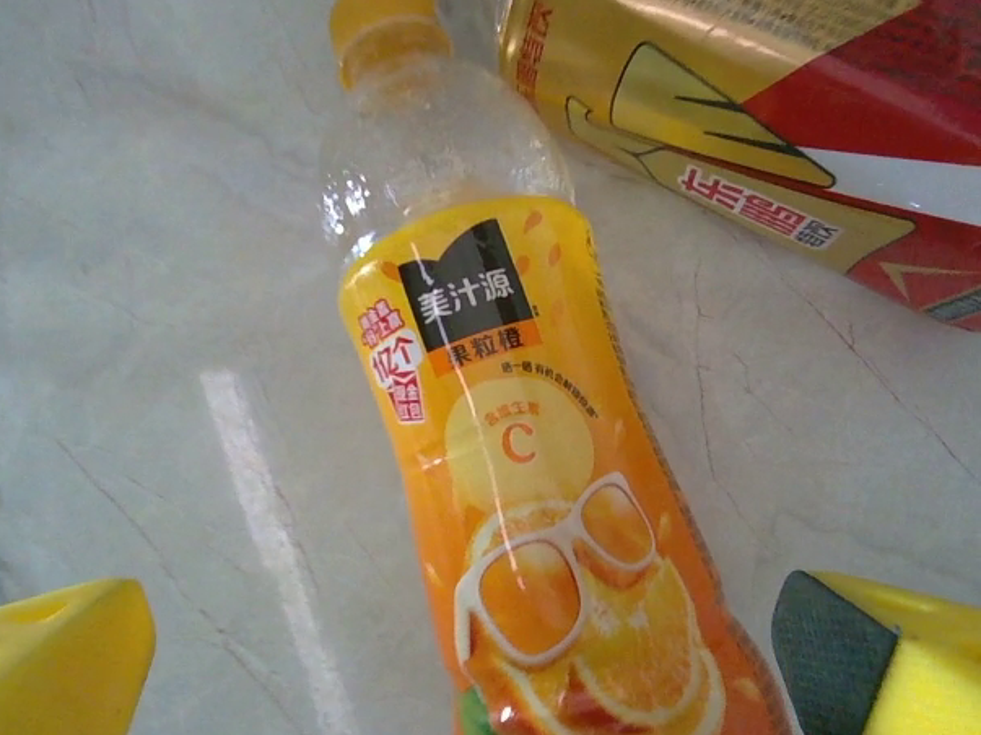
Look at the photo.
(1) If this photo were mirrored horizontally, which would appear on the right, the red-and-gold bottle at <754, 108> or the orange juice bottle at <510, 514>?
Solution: The orange juice bottle.
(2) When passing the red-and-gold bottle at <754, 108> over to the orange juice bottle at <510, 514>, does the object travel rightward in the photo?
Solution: No.
